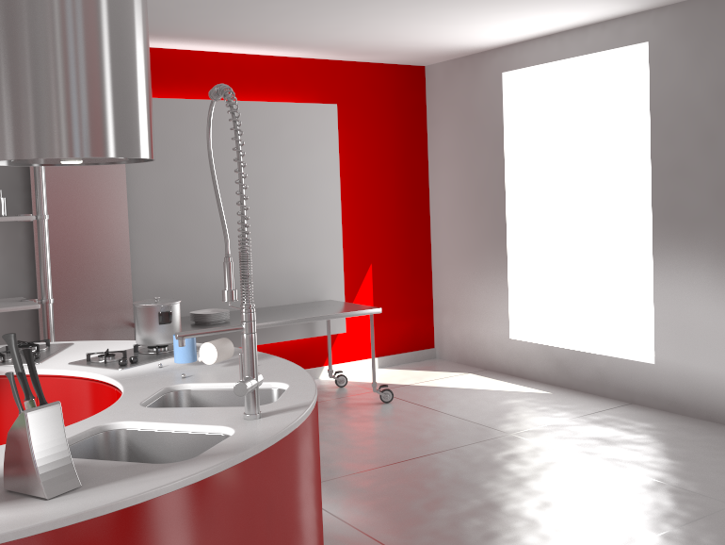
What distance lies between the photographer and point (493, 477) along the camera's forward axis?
14.2 ft

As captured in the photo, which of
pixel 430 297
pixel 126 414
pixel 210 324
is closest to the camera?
pixel 126 414

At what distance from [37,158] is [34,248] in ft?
7.77

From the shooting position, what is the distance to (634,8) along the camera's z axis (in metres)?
5.23

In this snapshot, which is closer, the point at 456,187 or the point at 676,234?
the point at 676,234

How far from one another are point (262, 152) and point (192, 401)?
3.66m

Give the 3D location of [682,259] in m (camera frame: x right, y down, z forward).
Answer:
(2.02, -0.08, 5.23)

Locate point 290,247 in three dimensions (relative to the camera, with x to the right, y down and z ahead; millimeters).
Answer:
(-546, -191, 6357)

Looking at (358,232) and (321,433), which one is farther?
(358,232)

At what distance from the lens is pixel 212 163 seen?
2.41 m

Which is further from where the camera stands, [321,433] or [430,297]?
[430,297]

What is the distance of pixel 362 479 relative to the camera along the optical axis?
4405mm

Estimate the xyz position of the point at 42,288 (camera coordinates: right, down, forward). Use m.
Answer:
(-1.93, 0.09, 5.10)

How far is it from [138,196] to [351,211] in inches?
75.3

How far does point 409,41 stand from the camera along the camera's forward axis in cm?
612

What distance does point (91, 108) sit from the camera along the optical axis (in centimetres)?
306

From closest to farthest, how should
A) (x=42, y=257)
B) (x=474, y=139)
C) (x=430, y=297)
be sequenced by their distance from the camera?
(x=42, y=257), (x=474, y=139), (x=430, y=297)

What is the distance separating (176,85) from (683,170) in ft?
11.7

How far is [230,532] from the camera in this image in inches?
77.0

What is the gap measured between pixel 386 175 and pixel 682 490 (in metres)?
3.88

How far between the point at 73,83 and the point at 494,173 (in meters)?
4.20

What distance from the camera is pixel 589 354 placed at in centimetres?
596

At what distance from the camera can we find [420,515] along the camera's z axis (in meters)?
3.88
